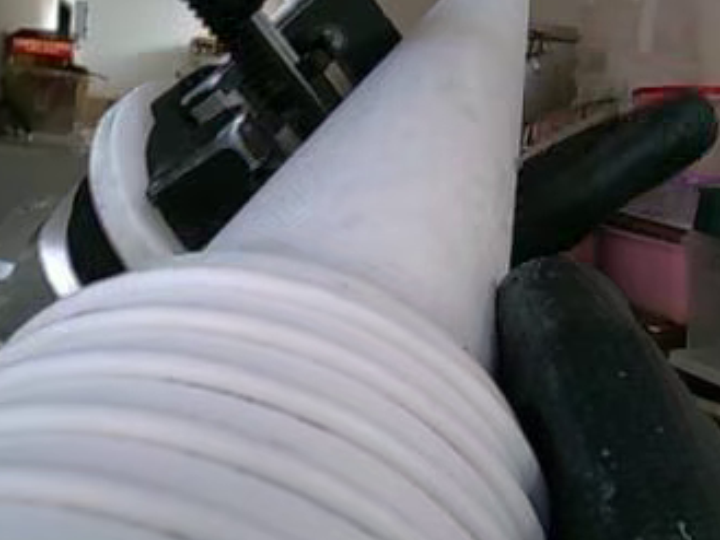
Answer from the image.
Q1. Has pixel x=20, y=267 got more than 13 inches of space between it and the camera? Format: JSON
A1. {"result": false}

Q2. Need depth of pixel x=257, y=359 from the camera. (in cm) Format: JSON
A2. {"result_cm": 6.2}

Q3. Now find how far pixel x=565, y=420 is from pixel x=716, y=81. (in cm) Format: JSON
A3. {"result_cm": 94.8}

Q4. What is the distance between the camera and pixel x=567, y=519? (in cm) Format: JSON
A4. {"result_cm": 6.0}

